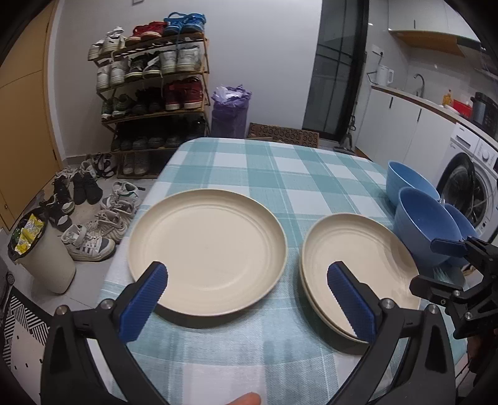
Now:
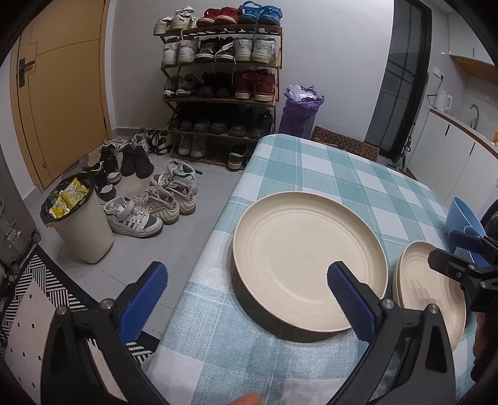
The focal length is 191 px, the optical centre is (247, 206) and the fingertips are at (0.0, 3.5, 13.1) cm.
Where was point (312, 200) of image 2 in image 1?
[210, 194]
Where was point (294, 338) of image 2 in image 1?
[188, 326]
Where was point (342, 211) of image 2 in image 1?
[241, 200]
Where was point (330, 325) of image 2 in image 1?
[224, 308]
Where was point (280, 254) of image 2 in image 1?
[176, 250]
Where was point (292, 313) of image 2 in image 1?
[184, 302]
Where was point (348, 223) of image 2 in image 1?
[249, 210]
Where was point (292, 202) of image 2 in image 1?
[190, 200]
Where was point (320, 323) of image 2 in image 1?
[213, 307]
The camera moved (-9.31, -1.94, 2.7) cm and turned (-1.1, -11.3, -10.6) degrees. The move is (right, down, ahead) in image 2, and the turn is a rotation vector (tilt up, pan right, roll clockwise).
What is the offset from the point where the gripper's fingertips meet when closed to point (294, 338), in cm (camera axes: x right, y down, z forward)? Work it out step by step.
Same point in image 1: (188, 326)
Lens distortion: too large to triangulate
Depth ≈ 14.8 cm
Right of the camera ≈ 4.6 cm
Down from the camera ≈ 12.7 cm
Offset = (right, down, depth) - fingertips = (4.6, 12.7, 14.8) - (0.0, 3.5, 13.1) = (4.6, 9.2, 1.7) cm
Between the fingers? no
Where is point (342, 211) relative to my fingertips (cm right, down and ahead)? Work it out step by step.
Same point in image 1: (241, 200)
Lens distortion: too large to triangulate
Depth ≈ 26.2 cm
Right of the camera ≈ 14.3 cm
Down from the camera ≈ 0.7 cm
Offset = (right, down, depth) - fingertips = (14.3, 0.7, 26.2) - (0.0, 3.5, 13.1) = (14.3, -2.8, 13.1) cm
Between the fingers? no
